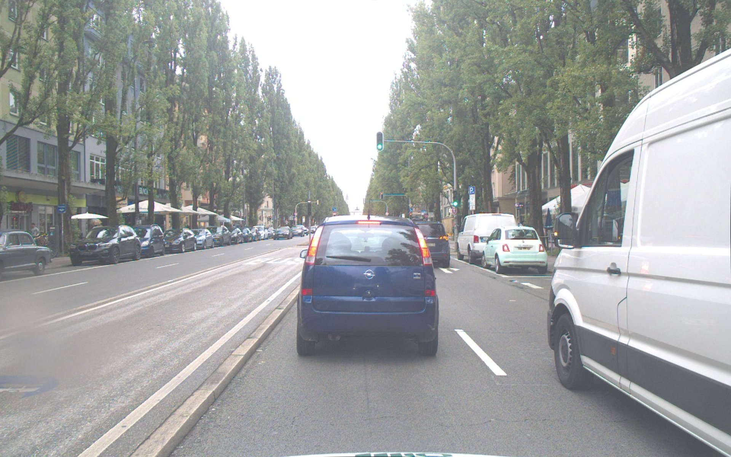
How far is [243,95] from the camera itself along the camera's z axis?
76.3 m

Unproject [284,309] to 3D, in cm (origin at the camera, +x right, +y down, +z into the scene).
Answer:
(-146, 137, 1042)

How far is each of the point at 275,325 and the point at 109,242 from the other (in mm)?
20462

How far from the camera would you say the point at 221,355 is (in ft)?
22.4

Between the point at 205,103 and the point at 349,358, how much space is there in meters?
67.1

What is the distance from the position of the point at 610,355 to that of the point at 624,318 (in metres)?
0.49

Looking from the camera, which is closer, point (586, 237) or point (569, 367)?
point (586, 237)

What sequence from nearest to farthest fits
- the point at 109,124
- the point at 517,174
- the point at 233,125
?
the point at 109,124 < the point at 517,174 < the point at 233,125

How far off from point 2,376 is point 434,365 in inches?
170

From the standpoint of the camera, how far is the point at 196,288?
45.4ft

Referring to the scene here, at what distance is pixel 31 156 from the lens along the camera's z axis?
41215 mm

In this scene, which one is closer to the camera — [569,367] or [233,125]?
[569,367]

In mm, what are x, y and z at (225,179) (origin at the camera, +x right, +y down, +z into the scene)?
(-16648, -4841, 69868)

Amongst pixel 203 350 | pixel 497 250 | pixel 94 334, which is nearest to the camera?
pixel 203 350

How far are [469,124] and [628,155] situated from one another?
165 ft

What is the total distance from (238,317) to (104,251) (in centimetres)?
1946

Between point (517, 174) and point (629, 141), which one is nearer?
point (629, 141)

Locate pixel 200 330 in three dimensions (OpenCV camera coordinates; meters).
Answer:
(-2.33, 1.37, 8.36)

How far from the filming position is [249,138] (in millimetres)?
77282

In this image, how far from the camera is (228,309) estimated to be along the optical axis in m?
10.4

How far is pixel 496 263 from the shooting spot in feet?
68.1

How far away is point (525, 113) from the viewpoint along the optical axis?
25.0 m

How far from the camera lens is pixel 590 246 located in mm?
5536
